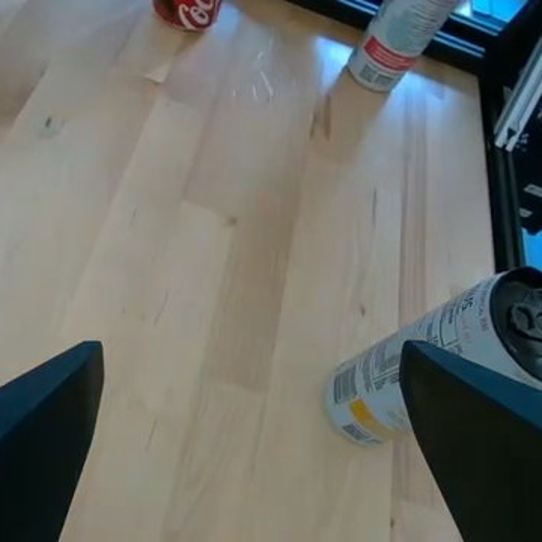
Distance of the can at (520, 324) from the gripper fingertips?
Approximately 149 mm.

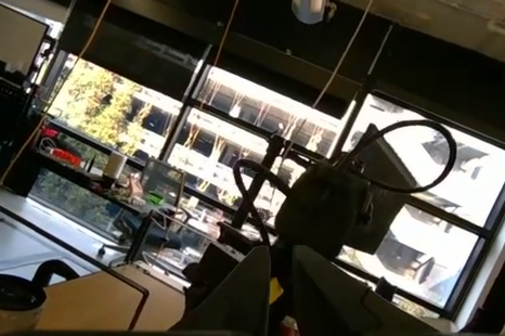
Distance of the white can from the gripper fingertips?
Approximately 256 mm.

